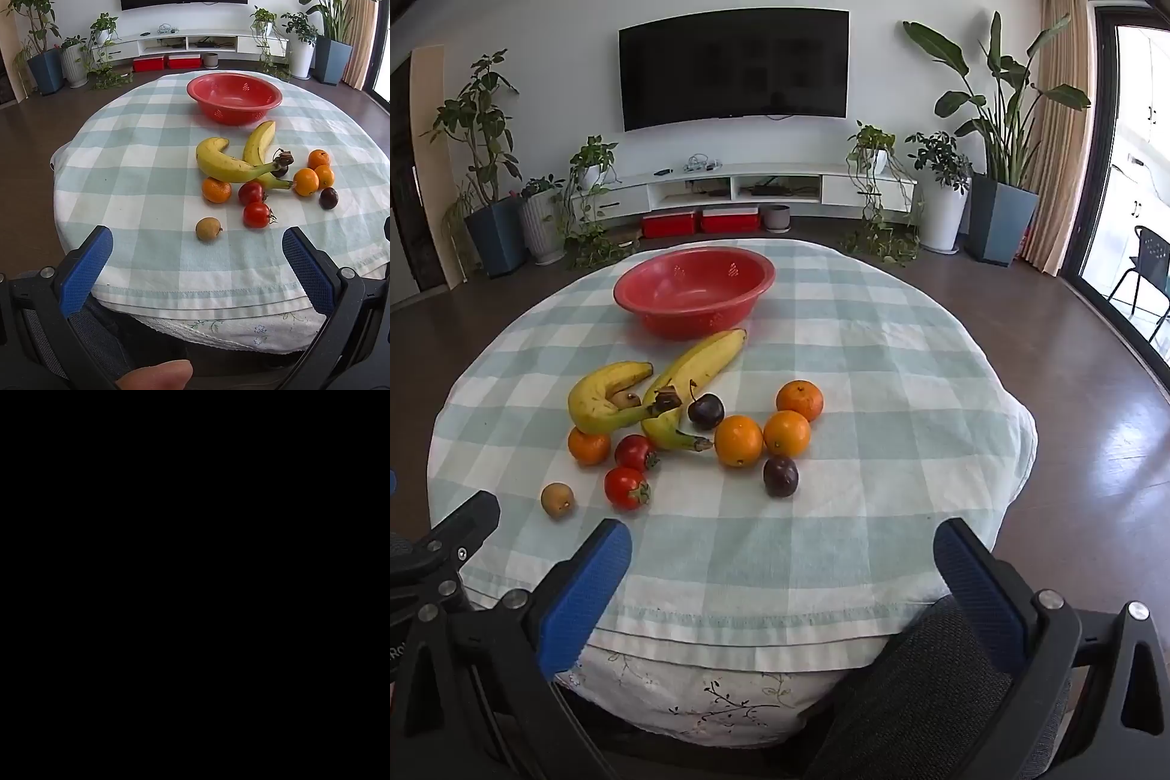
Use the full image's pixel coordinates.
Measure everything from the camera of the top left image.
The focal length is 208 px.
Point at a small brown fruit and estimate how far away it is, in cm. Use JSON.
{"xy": [209, 229], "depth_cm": 22.8}
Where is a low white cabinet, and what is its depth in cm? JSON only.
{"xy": [197, 42], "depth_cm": 196.1}
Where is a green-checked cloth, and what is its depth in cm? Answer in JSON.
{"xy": [143, 163], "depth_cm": 33.5}
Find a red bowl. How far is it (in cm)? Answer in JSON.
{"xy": [234, 96], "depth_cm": 48.6}
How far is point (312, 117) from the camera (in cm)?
43.5
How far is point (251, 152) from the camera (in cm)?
30.1
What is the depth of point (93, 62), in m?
1.84
